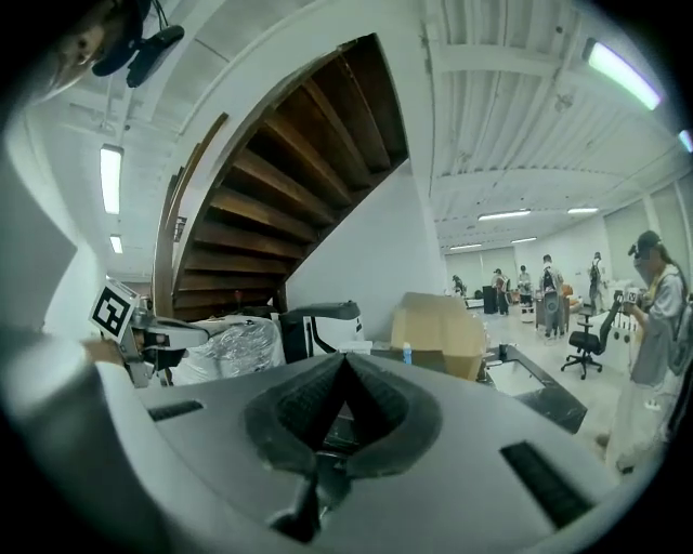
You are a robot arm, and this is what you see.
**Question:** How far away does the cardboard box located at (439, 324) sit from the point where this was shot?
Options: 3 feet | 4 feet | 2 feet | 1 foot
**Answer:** 3 feet

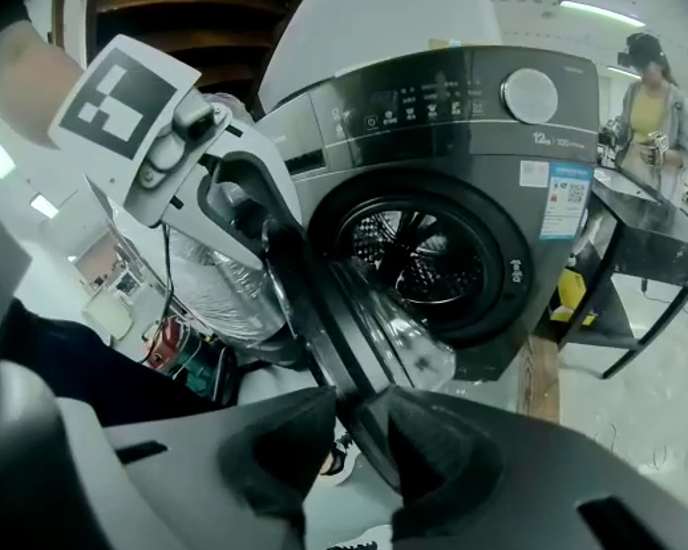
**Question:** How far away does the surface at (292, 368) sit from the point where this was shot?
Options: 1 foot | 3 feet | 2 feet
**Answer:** 3 feet

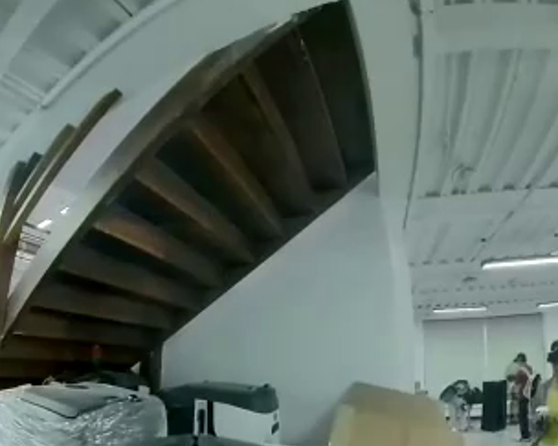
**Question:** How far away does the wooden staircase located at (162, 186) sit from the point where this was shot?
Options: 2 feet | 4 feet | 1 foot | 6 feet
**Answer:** 4 feet

